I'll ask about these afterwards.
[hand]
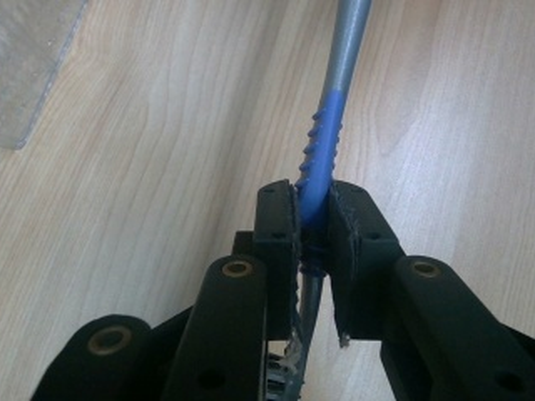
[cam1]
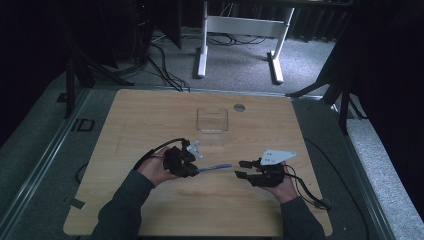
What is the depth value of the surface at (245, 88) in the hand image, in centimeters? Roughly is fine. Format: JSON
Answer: {"answer_cm": 20}
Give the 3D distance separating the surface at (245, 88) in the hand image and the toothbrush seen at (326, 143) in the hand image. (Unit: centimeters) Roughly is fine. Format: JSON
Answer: {"answer_cm": 12}
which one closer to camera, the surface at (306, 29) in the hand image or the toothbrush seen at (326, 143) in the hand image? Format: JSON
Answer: {"answer": "toothbrush seen at (326, 143) in the hand image"}
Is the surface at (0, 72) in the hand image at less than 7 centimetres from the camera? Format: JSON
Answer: {"answer": false}
